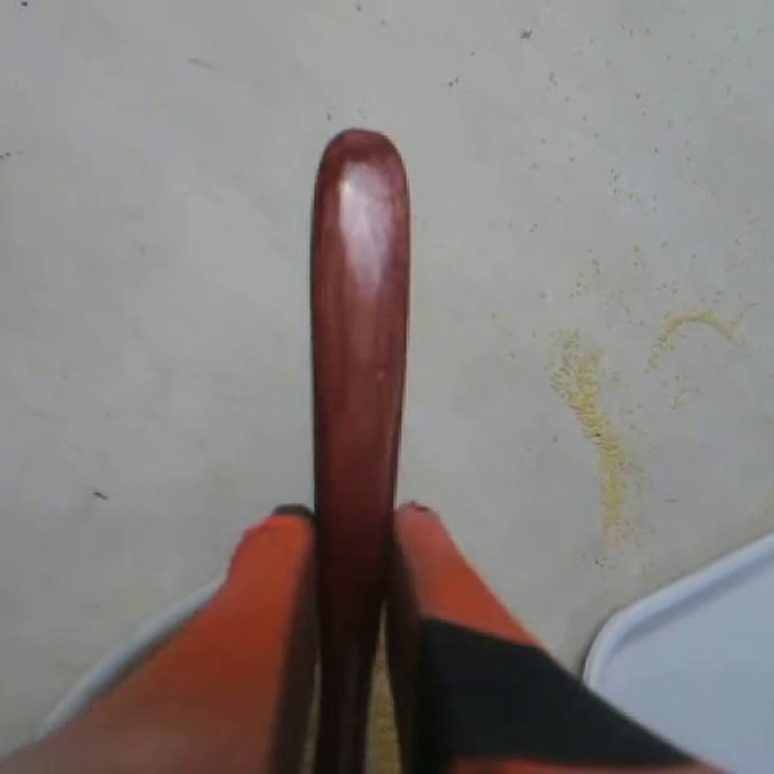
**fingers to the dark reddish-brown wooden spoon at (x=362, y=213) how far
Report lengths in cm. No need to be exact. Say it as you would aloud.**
Five centimetres

